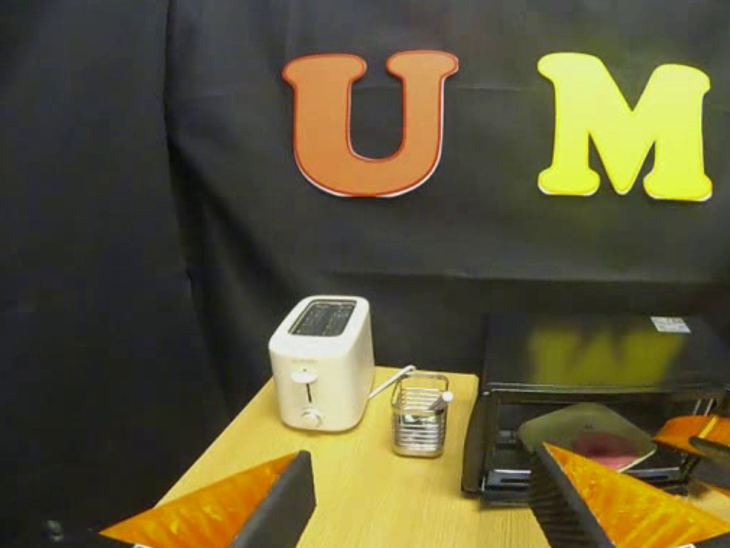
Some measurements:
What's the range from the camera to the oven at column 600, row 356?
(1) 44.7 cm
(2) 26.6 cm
1
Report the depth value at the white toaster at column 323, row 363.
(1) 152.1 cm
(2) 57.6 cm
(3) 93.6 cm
2
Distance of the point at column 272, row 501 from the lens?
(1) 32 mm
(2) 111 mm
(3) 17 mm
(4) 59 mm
2
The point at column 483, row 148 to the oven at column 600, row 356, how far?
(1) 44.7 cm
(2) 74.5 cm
1
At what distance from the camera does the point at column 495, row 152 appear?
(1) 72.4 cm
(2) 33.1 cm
1
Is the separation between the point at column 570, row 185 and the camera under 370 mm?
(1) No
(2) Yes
1
